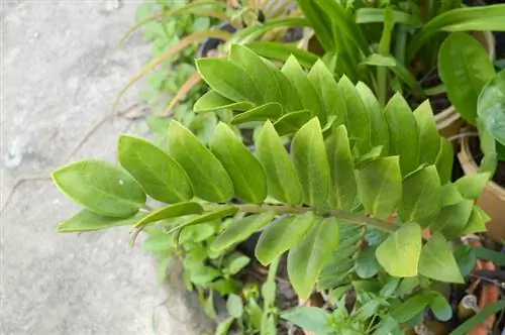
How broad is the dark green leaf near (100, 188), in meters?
Somewhere near 0.041 m.
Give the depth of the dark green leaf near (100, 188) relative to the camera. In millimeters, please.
Roughly 940 mm from the viewpoint.
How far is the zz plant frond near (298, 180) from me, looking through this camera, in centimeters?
Roughly 98.9 cm.
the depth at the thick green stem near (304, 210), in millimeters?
I'd say 1026 mm.
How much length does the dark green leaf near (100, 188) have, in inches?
I'd say 3.1 in.
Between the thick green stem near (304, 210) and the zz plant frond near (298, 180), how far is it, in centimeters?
4.6 cm or so.
